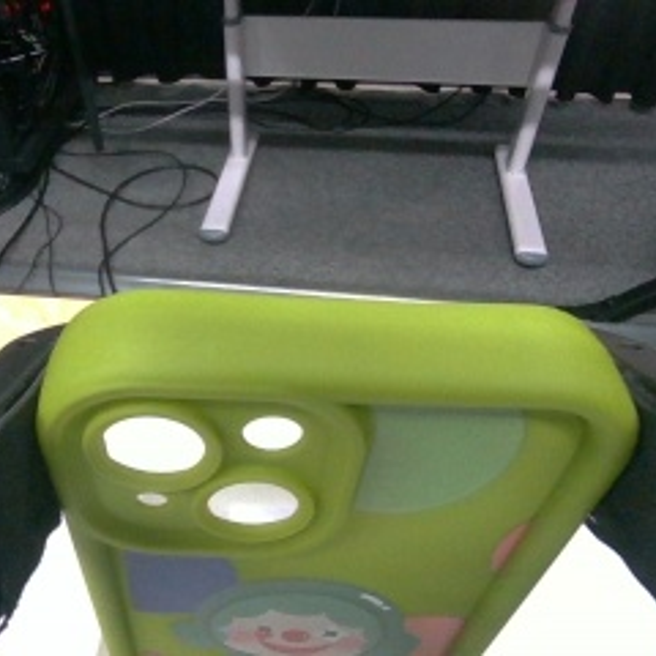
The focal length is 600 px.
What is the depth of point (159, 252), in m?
1.455
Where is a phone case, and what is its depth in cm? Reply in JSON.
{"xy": [334, 463], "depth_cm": 7.4}
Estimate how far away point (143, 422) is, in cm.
7.1
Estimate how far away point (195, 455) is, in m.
0.073
